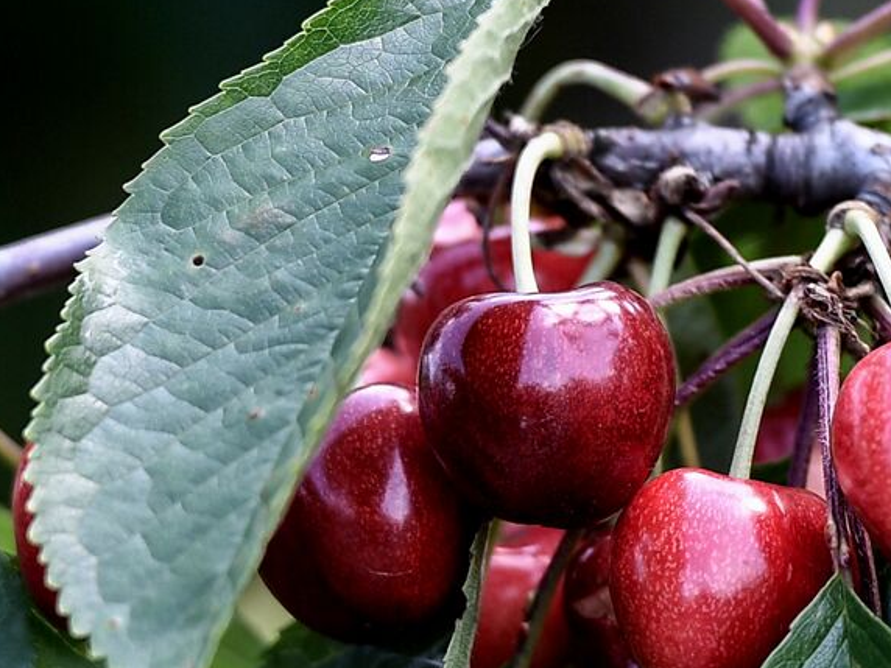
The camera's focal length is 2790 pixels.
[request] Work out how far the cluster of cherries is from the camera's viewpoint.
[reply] Around 24.4cm.
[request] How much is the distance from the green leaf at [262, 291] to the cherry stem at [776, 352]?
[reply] Looks like 5.0cm.
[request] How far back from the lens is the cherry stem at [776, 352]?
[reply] Around 25.5cm.
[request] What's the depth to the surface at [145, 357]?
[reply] That's 23.4cm.
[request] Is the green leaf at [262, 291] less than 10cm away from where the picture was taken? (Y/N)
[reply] N
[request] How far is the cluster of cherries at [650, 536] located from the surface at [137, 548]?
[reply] They're about 4.9cm apart.
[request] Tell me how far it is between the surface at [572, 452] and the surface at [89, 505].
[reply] I'd say 4.5cm.
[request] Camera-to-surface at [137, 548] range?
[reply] About 21.9cm.
